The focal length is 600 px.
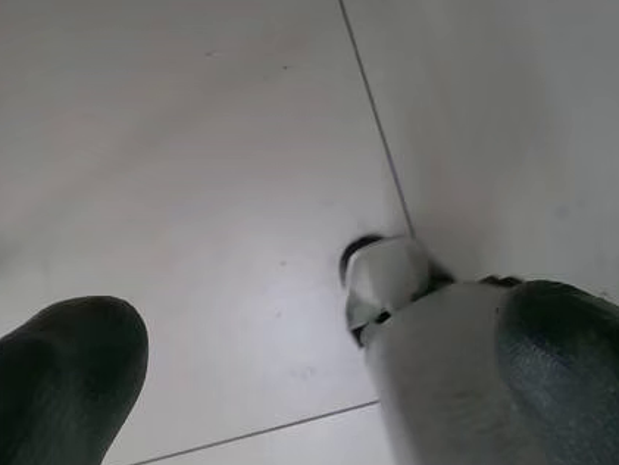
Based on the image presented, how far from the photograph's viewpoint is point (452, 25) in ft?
1.811

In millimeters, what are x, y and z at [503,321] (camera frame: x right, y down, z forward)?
(33, 15, 103)

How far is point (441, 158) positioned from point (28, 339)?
1.698 ft

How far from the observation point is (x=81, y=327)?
0.083 meters

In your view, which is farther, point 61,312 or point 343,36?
point 343,36

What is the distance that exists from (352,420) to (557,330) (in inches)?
21.78

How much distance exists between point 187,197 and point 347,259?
168 mm

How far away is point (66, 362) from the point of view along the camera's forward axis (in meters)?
0.073

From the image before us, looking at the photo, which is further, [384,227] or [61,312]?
[384,227]

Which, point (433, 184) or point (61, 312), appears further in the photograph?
point (433, 184)

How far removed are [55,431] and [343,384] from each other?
21.35 inches

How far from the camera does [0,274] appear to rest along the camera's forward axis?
0.607 m

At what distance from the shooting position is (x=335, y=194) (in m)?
0.572

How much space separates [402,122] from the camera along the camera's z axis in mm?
563

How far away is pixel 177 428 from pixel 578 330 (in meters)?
0.582

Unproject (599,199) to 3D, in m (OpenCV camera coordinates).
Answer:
(0.258, -0.028, 0.554)

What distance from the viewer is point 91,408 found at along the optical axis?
0.255 feet

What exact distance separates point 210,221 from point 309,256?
10.3 centimetres

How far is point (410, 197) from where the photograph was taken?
566 mm

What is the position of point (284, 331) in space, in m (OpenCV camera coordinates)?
(-0.025, 0.099, 0.588)

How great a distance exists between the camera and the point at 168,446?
60.7 cm
